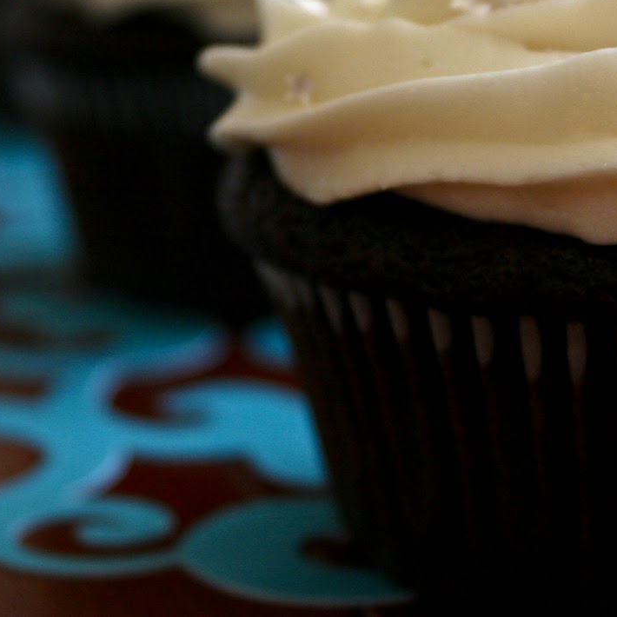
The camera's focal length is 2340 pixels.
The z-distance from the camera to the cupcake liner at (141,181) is 0.282 metres.
